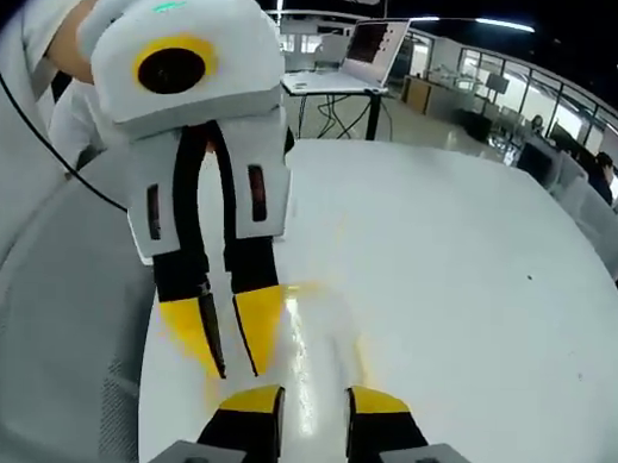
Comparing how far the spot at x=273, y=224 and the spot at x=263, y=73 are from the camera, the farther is the spot at x=273, y=224.
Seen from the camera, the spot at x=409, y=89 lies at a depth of 3.98 meters.
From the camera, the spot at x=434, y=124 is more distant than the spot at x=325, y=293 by 3.39 meters.
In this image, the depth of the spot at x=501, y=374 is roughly 0.20 meters.
